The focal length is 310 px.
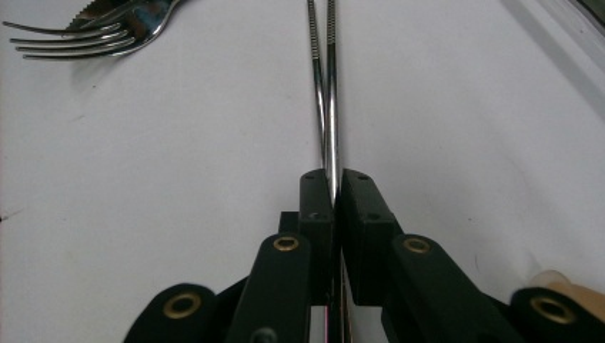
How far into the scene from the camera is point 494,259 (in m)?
0.10

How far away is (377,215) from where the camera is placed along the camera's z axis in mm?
75

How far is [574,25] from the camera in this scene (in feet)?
0.47

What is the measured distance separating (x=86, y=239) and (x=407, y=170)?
0.395ft

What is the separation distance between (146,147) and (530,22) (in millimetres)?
183

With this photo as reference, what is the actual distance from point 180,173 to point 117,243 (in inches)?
1.28

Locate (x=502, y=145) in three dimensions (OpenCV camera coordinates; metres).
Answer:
(0.080, -0.011, 0.122)

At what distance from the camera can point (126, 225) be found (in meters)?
0.11

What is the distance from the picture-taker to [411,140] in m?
0.12

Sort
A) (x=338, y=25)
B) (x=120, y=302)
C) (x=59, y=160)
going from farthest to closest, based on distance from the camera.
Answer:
(x=338, y=25)
(x=59, y=160)
(x=120, y=302)

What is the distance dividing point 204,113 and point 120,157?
0.04m

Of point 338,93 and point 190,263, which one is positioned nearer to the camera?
point 190,263

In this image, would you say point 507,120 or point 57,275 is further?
point 507,120

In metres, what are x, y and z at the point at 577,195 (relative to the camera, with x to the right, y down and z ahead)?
(0.102, 0.008, 0.114)

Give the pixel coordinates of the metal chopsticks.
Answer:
(331,92)

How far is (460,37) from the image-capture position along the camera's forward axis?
0.14 metres

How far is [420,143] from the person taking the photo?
12.3 cm

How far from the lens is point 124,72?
139 millimetres
